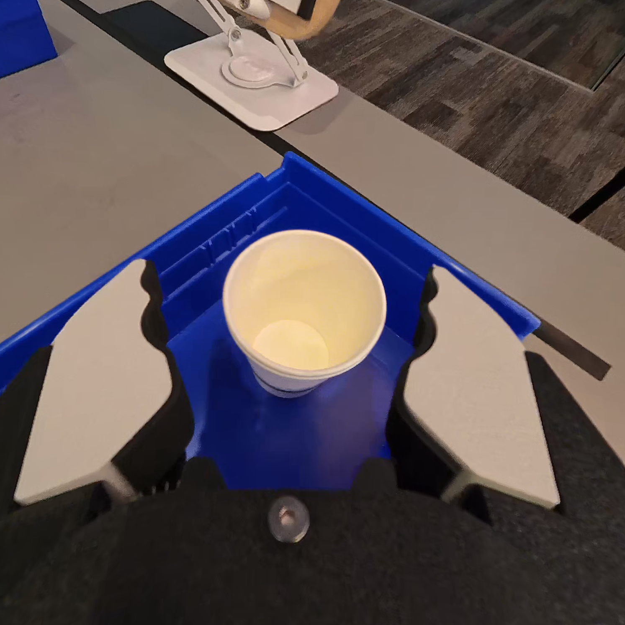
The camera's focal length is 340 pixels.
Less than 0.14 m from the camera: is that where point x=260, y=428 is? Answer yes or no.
no

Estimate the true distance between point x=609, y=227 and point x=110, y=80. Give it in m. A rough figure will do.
Roughly 1.9 m.

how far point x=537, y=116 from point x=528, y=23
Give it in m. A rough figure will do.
The distance is about 1.2 m.

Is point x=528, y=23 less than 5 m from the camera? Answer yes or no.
yes

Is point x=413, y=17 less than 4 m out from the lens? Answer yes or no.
yes

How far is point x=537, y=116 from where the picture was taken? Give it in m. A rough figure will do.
About 1.8 m from the camera.

